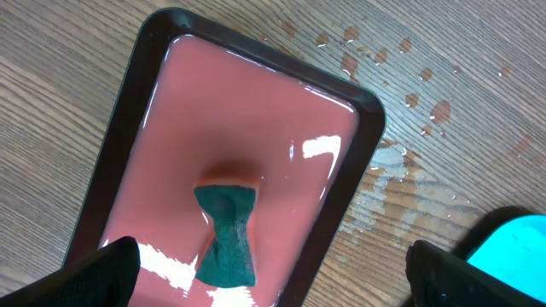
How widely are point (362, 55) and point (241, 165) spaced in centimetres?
14.1

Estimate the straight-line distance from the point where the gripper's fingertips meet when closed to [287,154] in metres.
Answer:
0.15

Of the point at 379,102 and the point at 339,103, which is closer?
the point at 379,102

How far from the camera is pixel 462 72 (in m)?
0.24

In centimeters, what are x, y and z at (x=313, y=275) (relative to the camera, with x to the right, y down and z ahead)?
(3.6, 11.1, 25.4)

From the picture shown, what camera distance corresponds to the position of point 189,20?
19.8 cm

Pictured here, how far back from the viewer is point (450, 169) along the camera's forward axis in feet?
0.83

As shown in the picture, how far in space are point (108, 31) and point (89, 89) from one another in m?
0.05

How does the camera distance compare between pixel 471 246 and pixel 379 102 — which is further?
pixel 471 246

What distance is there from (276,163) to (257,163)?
1.7cm

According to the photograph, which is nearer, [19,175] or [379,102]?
[379,102]

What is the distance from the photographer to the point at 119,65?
231mm

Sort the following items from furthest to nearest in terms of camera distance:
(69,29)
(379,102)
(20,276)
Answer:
1. (20,276)
2. (69,29)
3. (379,102)

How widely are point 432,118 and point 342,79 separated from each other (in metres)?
0.09

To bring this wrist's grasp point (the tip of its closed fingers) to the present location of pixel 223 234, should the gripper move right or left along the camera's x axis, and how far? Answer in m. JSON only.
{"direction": "left", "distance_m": 0.040}

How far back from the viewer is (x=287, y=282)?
0.26m

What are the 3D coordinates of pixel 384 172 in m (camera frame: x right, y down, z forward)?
(0.100, 0.017, 0.252)

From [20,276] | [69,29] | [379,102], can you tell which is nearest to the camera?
[379,102]

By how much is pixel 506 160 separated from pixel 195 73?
0.954 ft

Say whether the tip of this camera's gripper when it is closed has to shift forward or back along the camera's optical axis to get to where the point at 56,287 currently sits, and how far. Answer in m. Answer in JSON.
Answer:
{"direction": "back", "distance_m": 0.035}

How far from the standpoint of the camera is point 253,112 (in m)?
0.24

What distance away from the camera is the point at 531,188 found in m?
0.26

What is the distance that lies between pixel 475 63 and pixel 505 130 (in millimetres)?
68

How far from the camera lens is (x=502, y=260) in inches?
10.46

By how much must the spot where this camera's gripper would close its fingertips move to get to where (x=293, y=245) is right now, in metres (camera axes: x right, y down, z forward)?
(0.019, 0.050, 0.161)

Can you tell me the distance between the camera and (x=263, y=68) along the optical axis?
0.23 m

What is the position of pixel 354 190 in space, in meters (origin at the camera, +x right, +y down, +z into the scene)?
(0.064, 0.029, 0.220)
